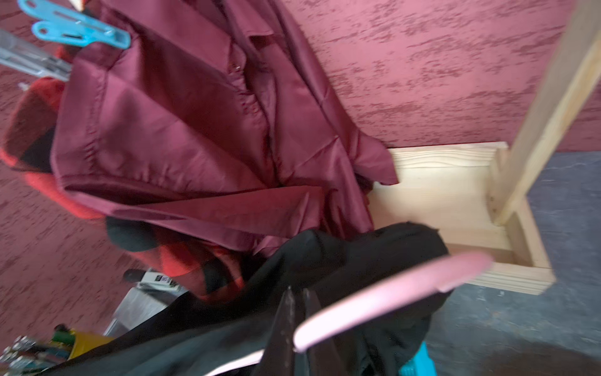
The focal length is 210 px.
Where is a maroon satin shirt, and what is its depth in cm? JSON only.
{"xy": [209, 141], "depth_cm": 21.9}
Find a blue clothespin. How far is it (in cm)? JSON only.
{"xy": [65, 26], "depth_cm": 15.6}
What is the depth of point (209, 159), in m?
0.220
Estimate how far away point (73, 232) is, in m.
0.518
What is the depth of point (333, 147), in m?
0.407
